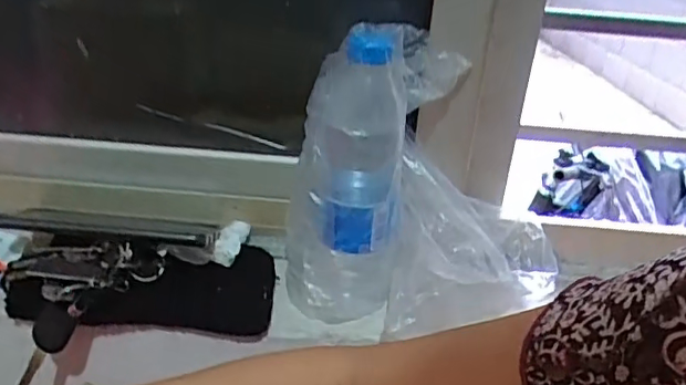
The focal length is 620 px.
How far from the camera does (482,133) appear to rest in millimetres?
521

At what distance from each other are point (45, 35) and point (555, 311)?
102.7 centimetres

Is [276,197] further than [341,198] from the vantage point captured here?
Yes

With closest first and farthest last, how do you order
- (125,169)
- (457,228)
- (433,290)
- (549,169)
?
(433,290), (457,228), (125,169), (549,169)

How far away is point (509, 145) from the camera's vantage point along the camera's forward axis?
0.55 metres

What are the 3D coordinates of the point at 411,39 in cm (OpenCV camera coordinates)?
(4.9, -11.0, 44.6)

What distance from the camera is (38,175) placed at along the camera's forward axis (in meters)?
0.55

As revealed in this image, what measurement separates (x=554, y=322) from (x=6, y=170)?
1.585 ft

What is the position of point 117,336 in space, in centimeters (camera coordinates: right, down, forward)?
(-18.1, 11.6, 50.1)

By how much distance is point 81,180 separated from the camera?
55.4 cm

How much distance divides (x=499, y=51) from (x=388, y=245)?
0.585 feet

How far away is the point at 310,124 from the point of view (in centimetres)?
47.6

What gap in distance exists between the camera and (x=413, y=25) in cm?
44.0

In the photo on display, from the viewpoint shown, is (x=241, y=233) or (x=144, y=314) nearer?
(x=144, y=314)

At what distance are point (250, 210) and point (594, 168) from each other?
0.88 m

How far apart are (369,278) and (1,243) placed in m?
0.33

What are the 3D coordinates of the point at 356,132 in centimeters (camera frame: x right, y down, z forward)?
(1.0, -4.3, 44.5)

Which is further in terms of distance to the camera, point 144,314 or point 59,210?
point 59,210

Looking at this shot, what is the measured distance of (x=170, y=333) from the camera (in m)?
0.49

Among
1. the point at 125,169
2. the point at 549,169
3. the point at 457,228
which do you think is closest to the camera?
the point at 457,228

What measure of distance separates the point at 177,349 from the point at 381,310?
0.17 m

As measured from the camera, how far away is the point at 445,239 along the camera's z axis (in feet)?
1.60

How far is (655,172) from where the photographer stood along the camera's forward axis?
146.7 centimetres
